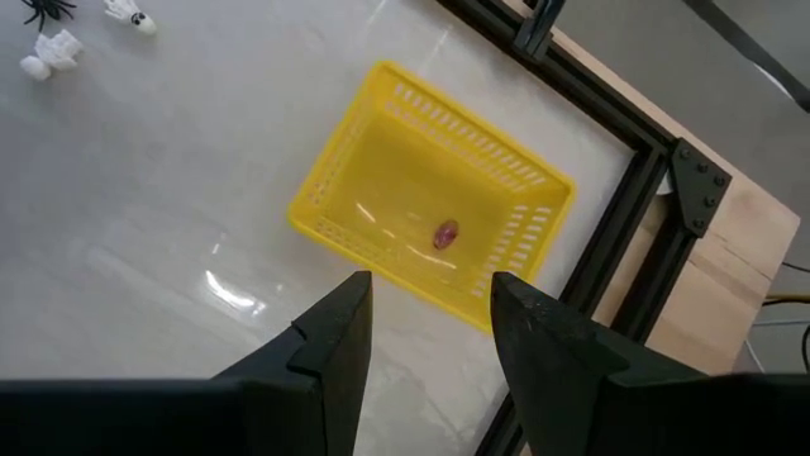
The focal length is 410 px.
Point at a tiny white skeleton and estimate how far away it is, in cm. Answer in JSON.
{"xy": [57, 50], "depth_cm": 24.7}
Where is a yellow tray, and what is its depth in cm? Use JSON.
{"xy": [418, 169], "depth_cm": 30.2}
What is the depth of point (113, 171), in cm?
26.3
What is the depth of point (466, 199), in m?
0.310
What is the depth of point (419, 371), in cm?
30.9
